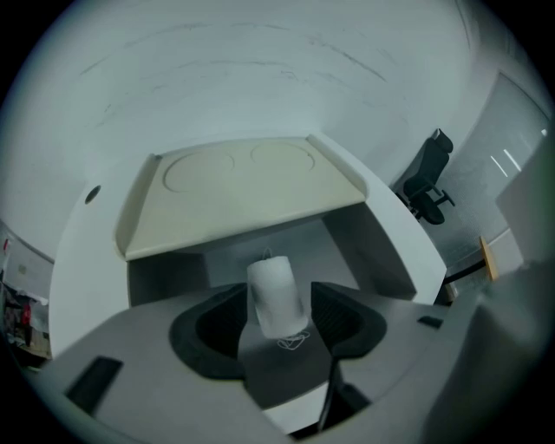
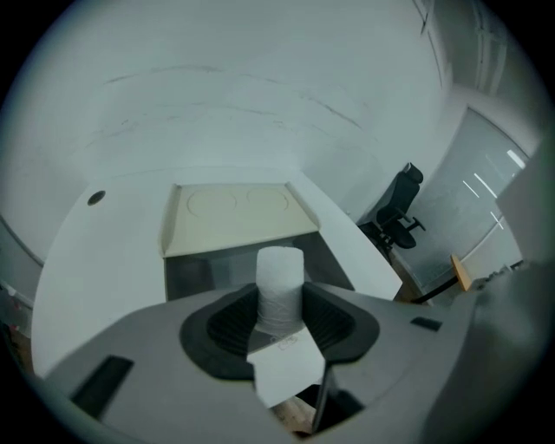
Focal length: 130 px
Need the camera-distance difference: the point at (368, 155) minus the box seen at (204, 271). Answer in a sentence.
Along the viewing axis, the point at (368, 155) lies beyond the box seen at (204, 271) by 21.7 inches.
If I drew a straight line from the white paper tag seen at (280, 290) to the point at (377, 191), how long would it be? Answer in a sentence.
The Euclidean distance from the white paper tag seen at (280, 290) to the point at (377, 191) measures 63.2 inches.
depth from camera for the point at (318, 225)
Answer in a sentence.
From the lens, the point at (318, 225) is about 8.8 inches away.
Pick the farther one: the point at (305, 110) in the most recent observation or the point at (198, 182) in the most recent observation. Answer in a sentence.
Of the point at (305, 110) in the most recent observation and the point at (198, 182) in the most recent observation, the more remote from the camera is the point at (305, 110) in the most recent observation.
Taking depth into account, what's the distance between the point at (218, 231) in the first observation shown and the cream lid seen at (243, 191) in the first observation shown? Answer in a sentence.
Measured in 3D, the distance from the point at (218, 231) in the first observation shown to the cream lid seen at (243, 191) in the first observation shown is 1.6 inches.
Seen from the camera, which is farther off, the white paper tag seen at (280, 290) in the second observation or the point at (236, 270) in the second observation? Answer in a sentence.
As for the white paper tag seen at (280, 290) in the second observation and the point at (236, 270) in the second observation, the farther away is the point at (236, 270) in the second observation.
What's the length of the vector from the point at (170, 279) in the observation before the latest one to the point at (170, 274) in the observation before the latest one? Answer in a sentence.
The distance separating the point at (170, 279) in the observation before the latest one and the point at (170, 274) in the observation before the latest one is roughly 0.2 inches.
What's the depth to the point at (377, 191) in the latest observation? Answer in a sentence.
The point at (377, 191) in the latest observation is at a depth of 47.9 inches.
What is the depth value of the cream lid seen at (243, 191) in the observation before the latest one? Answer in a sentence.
The distance between the camera and the cream lid seen at (243, 191) in the observation before the latest one comes out to 4.2 inches.
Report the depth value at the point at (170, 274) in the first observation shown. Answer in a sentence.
The depth at the point at (170, 274) in the first observation shown is 4.6 inches.
